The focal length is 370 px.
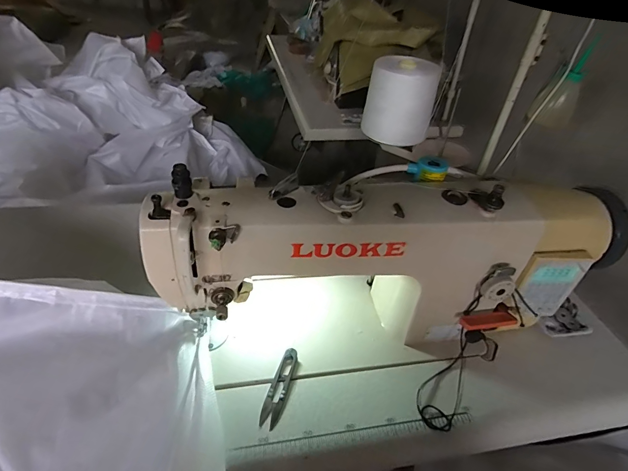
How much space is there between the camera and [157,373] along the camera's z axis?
0.445 m

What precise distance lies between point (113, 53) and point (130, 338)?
98.7 centimetres

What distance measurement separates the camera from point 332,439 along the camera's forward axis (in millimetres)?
423

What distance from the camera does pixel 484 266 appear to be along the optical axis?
46.2 centimetres

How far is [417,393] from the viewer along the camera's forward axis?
0.478m

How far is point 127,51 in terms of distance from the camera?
43.24 inches

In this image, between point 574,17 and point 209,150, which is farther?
point 209,150

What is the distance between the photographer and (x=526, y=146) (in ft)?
3.220

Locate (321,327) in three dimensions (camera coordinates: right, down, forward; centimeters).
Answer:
(1.1, 13.5, 54.3)

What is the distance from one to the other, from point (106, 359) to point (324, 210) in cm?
31.5

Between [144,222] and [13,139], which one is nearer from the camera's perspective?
[144,222]

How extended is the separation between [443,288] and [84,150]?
3.391 feet

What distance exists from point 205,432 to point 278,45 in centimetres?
207.4

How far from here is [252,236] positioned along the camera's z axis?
376 millimetres

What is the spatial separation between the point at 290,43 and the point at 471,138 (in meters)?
1.081

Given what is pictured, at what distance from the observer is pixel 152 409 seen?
1.355 ft

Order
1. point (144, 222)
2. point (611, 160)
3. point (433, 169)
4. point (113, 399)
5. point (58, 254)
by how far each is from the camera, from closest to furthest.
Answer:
point (144, 222)
point (113, 399)
point (433, 169)
point (58, 254)
point (611, 160)

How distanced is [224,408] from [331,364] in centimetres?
14.8

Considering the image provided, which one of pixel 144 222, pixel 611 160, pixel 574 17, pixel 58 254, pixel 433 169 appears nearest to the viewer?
pixel 144 222

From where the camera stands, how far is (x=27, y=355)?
410 mm

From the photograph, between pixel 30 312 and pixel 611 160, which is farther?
pixel 611 160

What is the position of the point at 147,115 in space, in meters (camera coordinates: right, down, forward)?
(-0.525, -0.377, 1.157)

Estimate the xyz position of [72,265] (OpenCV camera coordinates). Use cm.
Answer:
(-48.0, 5.9, 72.8)
